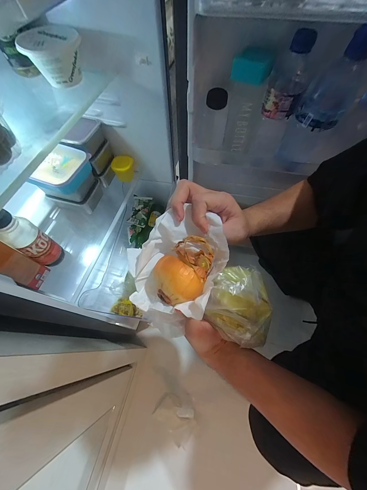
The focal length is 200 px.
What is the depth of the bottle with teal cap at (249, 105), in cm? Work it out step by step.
Opposite edges: (257, 46), (227, 163)
Actual size ~ 24.0 cm
Apparent size = sqrt((257 - 227)**2 + (163 - 46)**2) = 121 px
Distance from the camera = focal length * actual size / apparent size = 200 * 24.0 / 121 = 39.7 cm
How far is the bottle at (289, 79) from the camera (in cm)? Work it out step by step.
Opposite edges: (303, 27), (277, 120)
Actual size ~ 15.7 cm
Apparent size = sqrt((303 - 277)**2 + (120 - 27)**2) = 97 px
Distance from the camera = focal length * actual size / apparent size = 200 * 15.7 / 97 = 32.4 cm
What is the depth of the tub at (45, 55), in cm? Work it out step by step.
Opposite edges: (14, 42), (81, 42)
Actual size ~ 13.2 cm
Apparent size = 81 - 14 = 67 px
Distance from the camera = focal length * actual size / apparent size = 200 * 13.2 / 67 = 39.4 cm
